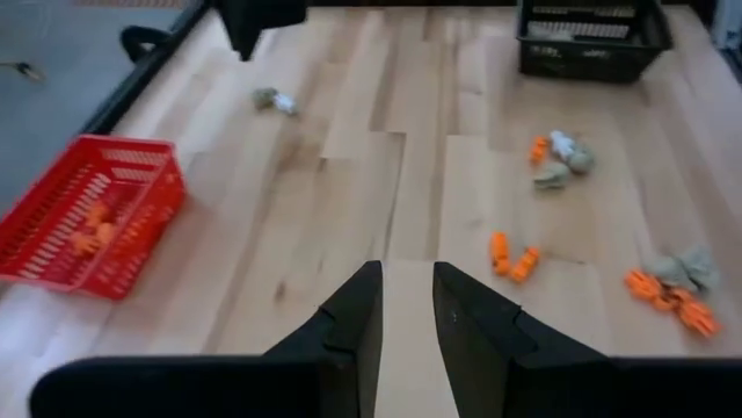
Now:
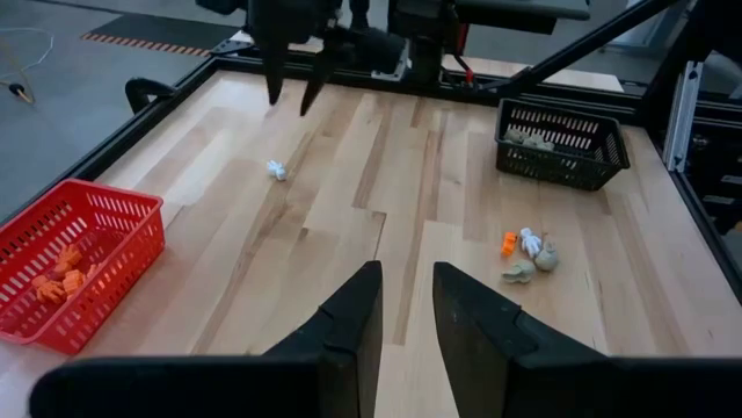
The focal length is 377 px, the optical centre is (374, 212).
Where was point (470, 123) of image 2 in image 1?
[486, 28]
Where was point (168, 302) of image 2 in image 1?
[199, 245]
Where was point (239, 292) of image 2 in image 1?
[265, 227]
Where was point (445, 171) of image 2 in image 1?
[464, 83]
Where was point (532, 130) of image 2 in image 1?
[559, 25]
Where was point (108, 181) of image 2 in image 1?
[121, 134]
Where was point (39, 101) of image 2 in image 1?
[47, 76]
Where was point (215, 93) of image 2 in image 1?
[210, 33]
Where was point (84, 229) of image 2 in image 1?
[106, 184]
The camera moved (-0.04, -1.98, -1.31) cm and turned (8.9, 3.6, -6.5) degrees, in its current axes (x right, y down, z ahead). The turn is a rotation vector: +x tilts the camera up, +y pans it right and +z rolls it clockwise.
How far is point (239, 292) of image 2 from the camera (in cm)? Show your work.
Same point in image 1: (265, 227)
Lens distortion: small
Without the rotation = (265, 227) rotated by (-8.9, -3.6, 6.5) degrees = (232, 273)
Parallax in y = 273 − 292 = -19 px
Pixels from centre = 273 − 212 = 61 px
Depth = (focal length × move down − pixels from centre × move ahead) ÷ parallax = (377 × (-1.98) − 61 × (-1.31)) ÷ (-19) = (-746.46 − (-79.91)) ÷ (-19) = -666.55 ÷ (-19) = 35.1 cm
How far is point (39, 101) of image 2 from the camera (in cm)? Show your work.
Same point in image 1: (47, 76)
Lens distortion: small
Without the rotation = (47, 76) rotated by (-8.9, -3.6, 6.5) degrees = (36, 96)
Parallax in y = 96 − 101 = -5 px, too small to triangulate
Estimated depth ≈ 211.0 cm
